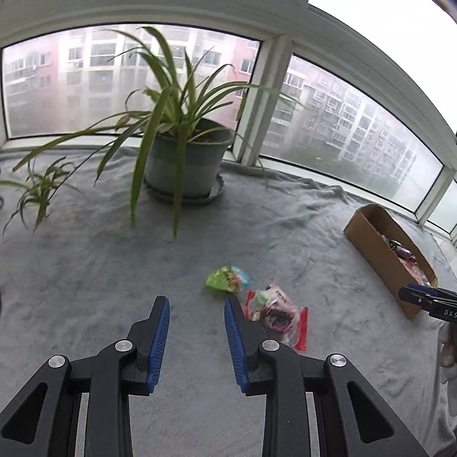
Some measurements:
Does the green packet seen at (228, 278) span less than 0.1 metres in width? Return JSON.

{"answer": true}

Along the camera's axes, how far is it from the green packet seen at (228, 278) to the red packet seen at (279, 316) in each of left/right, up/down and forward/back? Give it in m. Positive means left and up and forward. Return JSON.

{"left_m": -0.051, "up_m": -0.038, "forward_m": -0.036}

